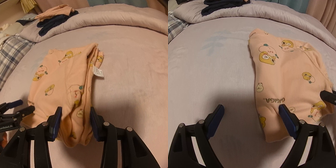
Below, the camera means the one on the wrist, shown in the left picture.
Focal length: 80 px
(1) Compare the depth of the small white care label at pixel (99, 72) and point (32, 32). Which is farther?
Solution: point (32, 32)
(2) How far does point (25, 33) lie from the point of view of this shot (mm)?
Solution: 463 mm
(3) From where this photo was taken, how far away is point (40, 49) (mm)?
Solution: 394 mm
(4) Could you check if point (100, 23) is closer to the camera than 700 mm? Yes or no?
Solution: yes
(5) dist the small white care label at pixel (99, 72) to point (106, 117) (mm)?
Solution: 79 mm
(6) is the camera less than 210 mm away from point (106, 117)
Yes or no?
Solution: yes
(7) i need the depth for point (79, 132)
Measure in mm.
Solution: 87 mm
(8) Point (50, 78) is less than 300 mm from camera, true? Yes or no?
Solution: yes
